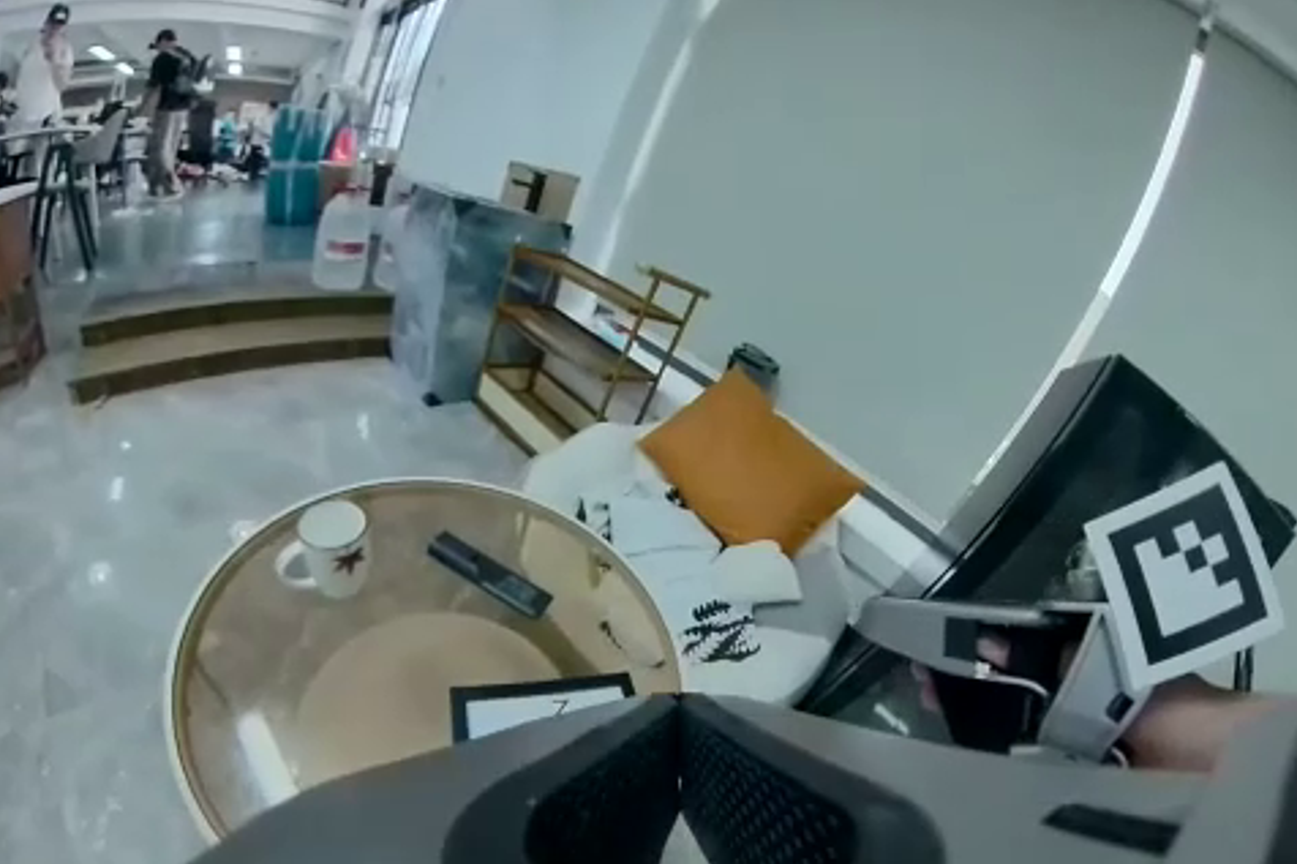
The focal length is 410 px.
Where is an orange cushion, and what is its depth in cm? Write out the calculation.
Pixel: (737, 461)
Edges: (686, 406), (814, 533)
Apparent span = sqrt((814 - 686)**2 + (533 - 406)**2) = 180 px
Actual span ~ 51.1 cm
Distance from the camera = focal length * actual span / apparent span = 410 * 51.1 / 180 = 116.4 cm
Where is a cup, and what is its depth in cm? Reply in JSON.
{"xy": [331, 554], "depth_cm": 34.6}
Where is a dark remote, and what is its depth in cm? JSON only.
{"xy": [472, 565], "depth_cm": 49.6}
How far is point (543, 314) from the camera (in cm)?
151.0
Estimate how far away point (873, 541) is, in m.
1.17
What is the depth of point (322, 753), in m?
0.43
